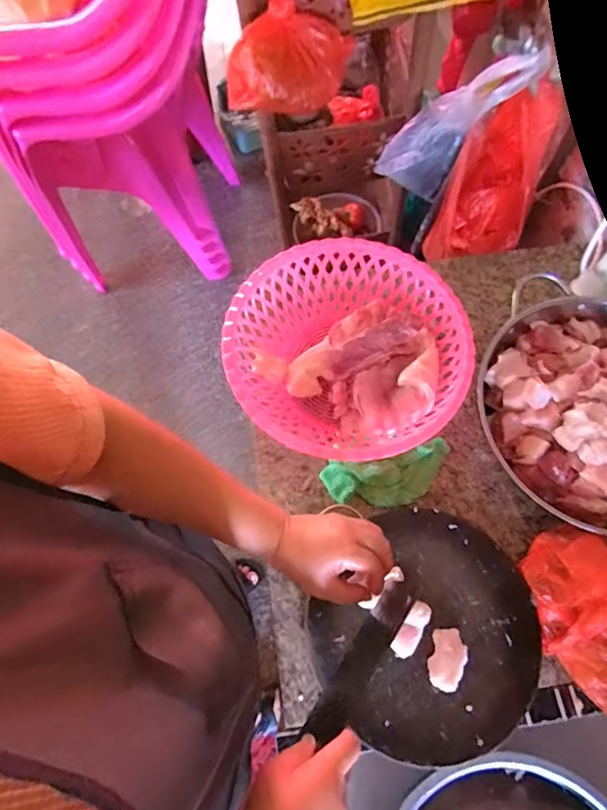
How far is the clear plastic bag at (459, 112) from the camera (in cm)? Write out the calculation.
Edge pixels: (543, 48), (412, 194)
Physical size ~ 31.6 cm
Apparent size = sqrt((543 - 412)**2 + (194 - 48)**2) = 196 px
Focal length ~ 470 px
Distance = focal length * physical size / apparent size = 470 * 31.6 / 196 = 75.8 cm
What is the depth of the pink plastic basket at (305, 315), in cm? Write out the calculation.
Edge pixels: (221, 350), (475, 350)
Physical size ~ 33.9 cm
Apparent size = 475 - 221 = 254 px
Distance = focal length * physical size / apparent size = 470 * 33.9 / 254 = 62.7 cm
